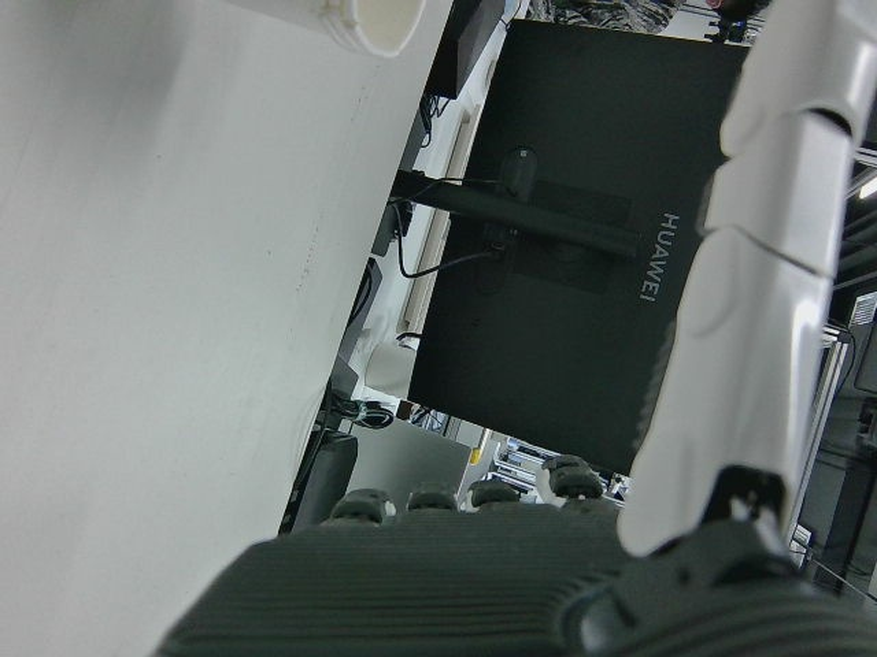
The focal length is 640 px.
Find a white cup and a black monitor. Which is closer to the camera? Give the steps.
White cup: at (378, 28), depth ≈ 25.3 cm
Black monitor: at (543, 336), depth ≈ 80.6 cm
Depths: 25.3 < 80.6
Closer: white cup
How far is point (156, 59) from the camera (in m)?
0.298
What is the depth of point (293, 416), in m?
0.587
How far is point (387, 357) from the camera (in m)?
1.030
